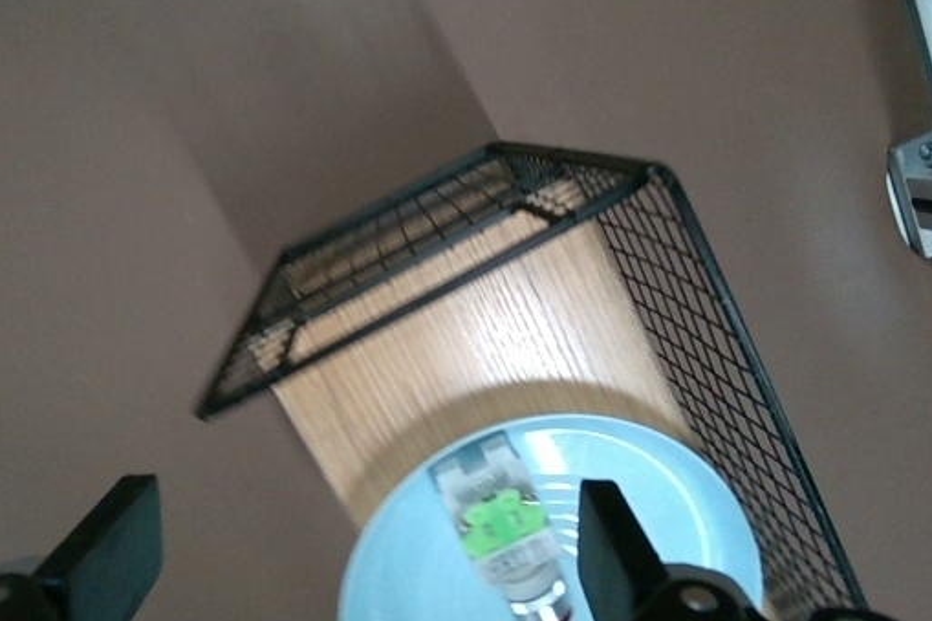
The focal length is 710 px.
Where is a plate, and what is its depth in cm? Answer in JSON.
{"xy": [422, 618], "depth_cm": 32.1}
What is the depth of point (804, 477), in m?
0.222
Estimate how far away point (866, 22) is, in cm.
45.2
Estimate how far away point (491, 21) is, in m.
0.434
